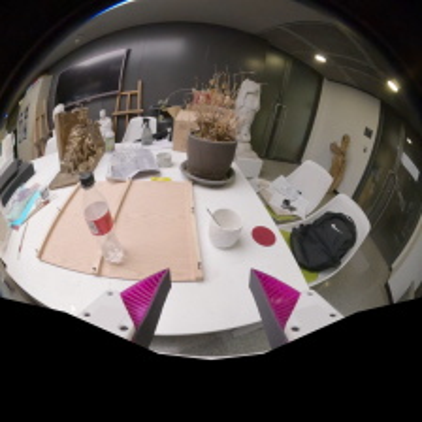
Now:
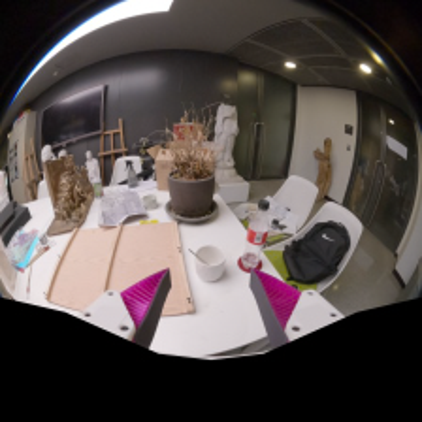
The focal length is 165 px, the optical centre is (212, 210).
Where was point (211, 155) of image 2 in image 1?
[236, 121]
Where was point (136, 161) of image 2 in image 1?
[152, 121]
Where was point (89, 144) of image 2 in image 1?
[104, 103]
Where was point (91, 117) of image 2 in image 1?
[109, 79]
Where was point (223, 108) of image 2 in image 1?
[247, 83]
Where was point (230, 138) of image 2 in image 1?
[251, 113]
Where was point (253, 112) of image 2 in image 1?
[276, 93]
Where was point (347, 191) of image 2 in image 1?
[356, 191]
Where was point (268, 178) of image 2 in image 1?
[281, 160]
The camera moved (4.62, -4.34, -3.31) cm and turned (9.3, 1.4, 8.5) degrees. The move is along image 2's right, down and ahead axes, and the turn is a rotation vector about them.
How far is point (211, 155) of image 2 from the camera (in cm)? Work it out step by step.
Match in image 1: (236, 121)
Lens distortion: too large to triangulate
Estimated depth ≈ 77.6 cm
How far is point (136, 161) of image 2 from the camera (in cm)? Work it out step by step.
Match in image 1: (152, 121)
Lens distortion: too large to triangulate
Estimated depth ≈ 178.1 cm
